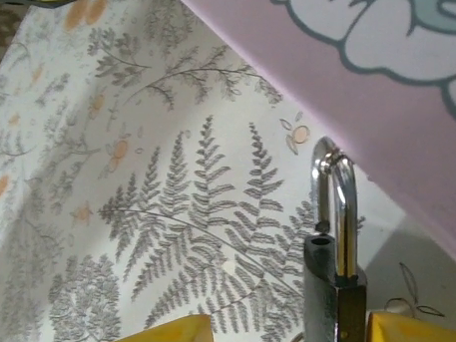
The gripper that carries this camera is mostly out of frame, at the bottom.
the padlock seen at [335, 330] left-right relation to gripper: right
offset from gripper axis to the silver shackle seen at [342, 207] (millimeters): right: 12, up: 29
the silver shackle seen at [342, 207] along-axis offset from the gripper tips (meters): 0.009
